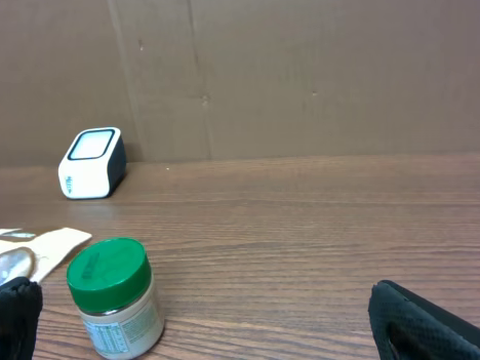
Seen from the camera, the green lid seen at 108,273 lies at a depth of 0.263 meters.
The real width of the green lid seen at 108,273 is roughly 0.062 meters.
